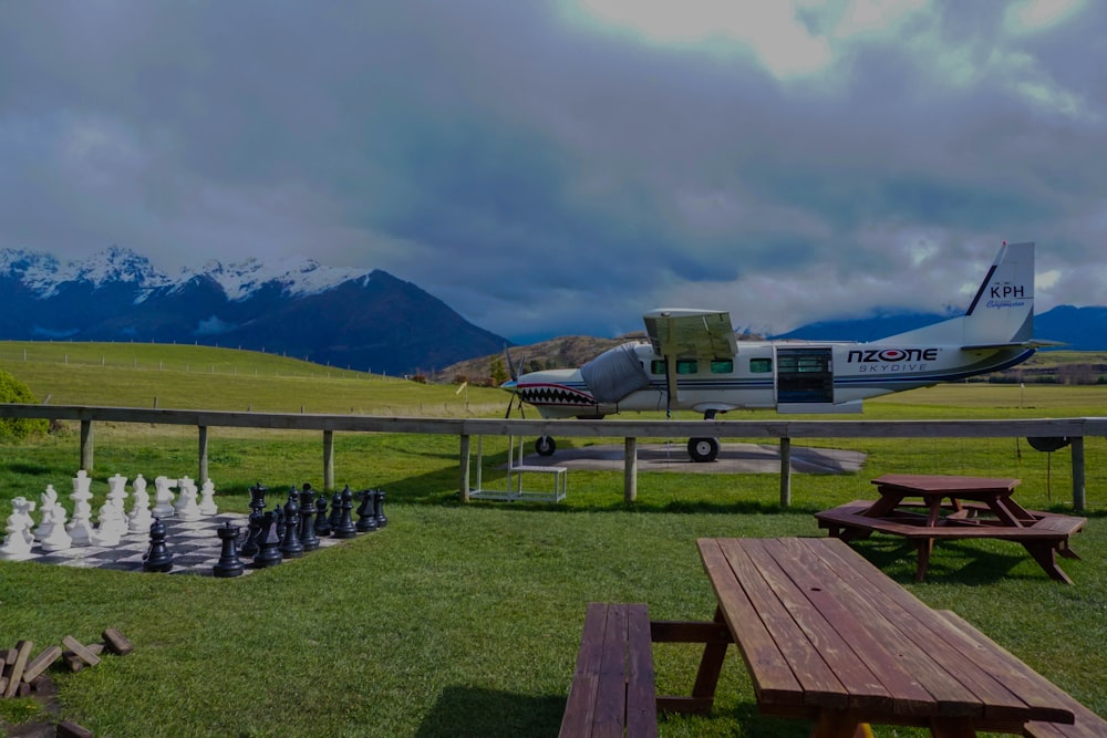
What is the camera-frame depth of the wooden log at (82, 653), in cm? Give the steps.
Opposite edges: (63, 647), (102, 647)
True size across the line of sight: about 22.3 cm
Apparent size = 102 - 63 = 39 px
Focal length: about 700 px
Distance from the camera = focal length * true size / apparent size = 700 * 22.3 / 39 = 400.3 cm
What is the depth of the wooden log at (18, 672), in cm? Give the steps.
Opposite edges: (25, 640), (7, 697)
True size across the line of sight: about 31.0 cm
Apparent size = sqrt((25 - 7)^2 + (697 - 640)^2) = 60 px
Distance from the camera = focal length * true size / apparent size = 700 * 31.0 / 60 = 361.7 cm
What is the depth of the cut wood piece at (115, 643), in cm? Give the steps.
Opposite edges: (103, 630), (127, 654)
True size across the line of sight: about 20.5 cm
Apparent size = sqrt((127 - 103)^2 + (654 - 630)^2) = 34 px
Distance from the camera = focal length * true size / apparent size = 700 * 20.5 / 34 = 422.1 cm
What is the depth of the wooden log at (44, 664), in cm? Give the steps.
Opposite edges: (22, 680), (60, 646)
True size across the line of sight: about 27.1 cm
Apparent size = sqrt((60 - 22)^2 + (680 - 646)^2) = 51 px
Distance from the camera = focal length * true size / apparent size = 700 * 27.1 / 51 = 372.0 cm
